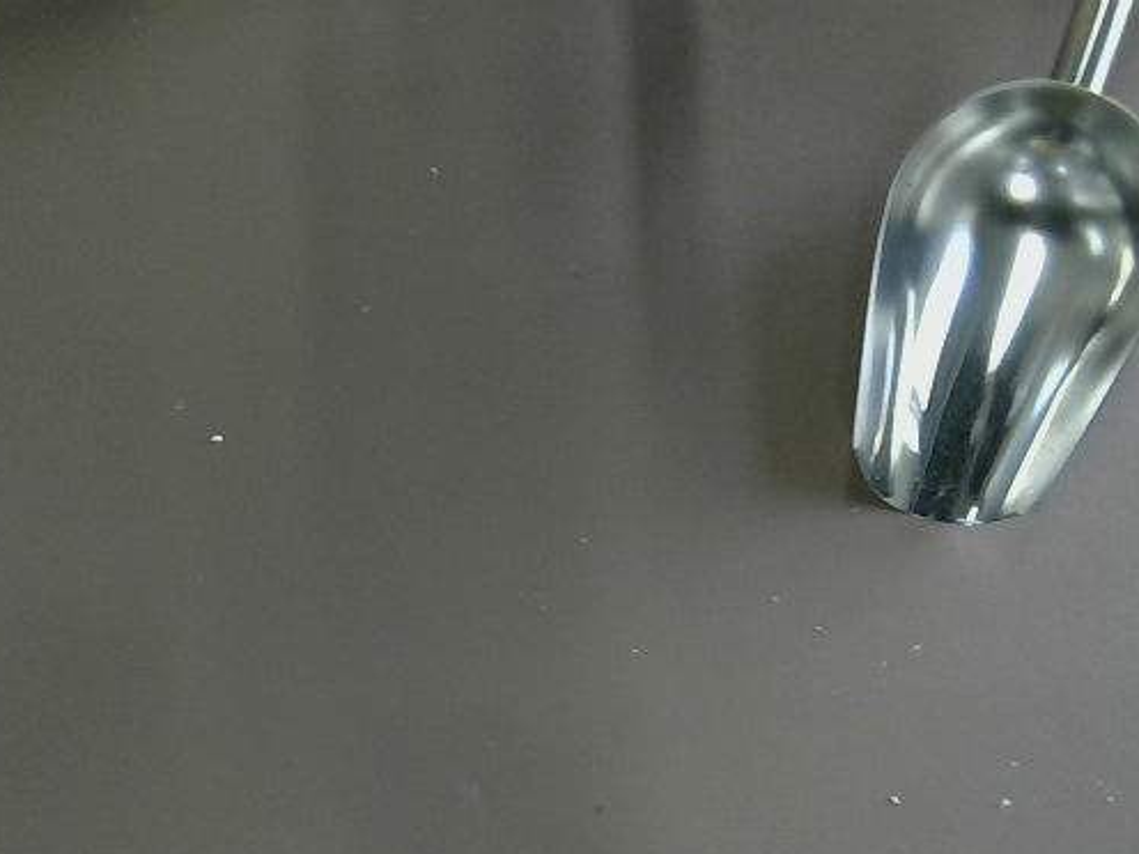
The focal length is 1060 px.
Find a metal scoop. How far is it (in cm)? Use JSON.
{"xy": [1027, 242], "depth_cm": 35.9}
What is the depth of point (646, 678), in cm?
38.3
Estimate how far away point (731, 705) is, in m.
0.383
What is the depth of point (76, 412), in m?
0.385
